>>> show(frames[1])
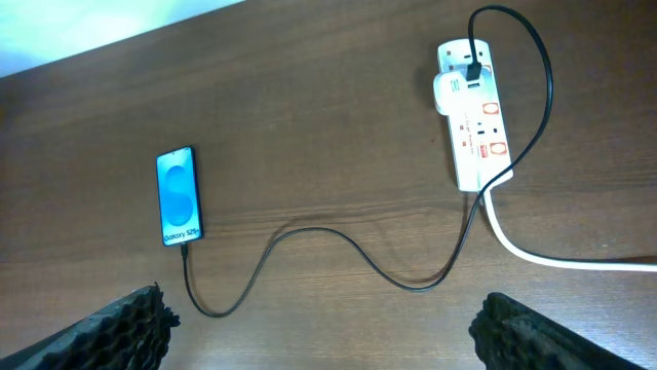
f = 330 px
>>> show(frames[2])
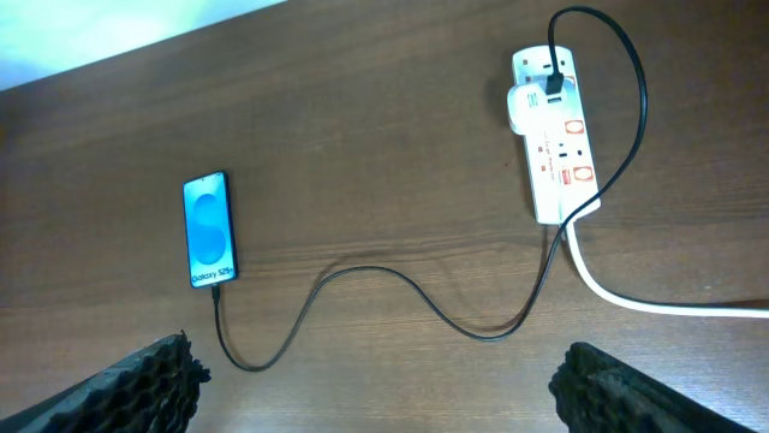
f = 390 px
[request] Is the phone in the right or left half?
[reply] Left.
